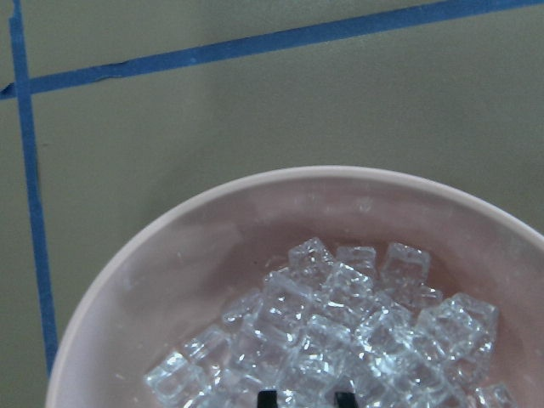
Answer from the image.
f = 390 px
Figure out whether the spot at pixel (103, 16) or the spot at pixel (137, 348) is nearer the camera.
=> the spot at pixel (137, 348)
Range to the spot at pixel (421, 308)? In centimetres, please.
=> 17.9 centimetres
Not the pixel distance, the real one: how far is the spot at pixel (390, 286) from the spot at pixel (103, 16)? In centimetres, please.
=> 22.6 centimetres
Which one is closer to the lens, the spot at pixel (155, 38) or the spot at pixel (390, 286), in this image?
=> the spot at pixel (390, 286)
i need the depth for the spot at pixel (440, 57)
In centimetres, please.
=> 20.9 centimetres
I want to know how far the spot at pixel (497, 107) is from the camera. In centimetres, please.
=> 20.5 centimetres
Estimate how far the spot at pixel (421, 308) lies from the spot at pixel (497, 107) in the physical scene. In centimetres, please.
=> 11.3 centimetres
